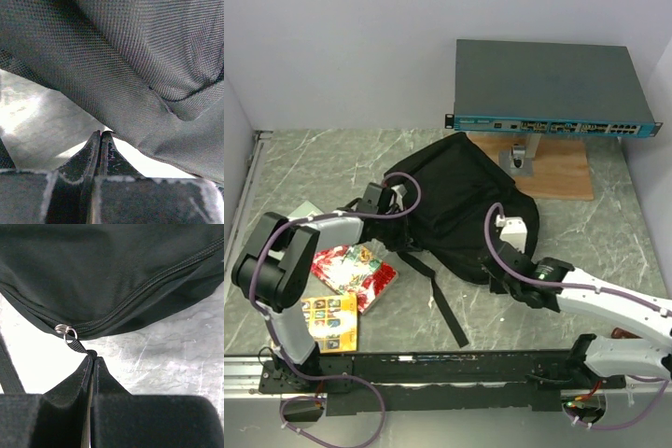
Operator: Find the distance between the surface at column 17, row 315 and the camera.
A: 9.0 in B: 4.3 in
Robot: A
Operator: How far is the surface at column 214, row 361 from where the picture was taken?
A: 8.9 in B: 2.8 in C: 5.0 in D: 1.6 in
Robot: A
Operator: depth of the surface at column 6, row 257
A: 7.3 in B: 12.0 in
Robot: A
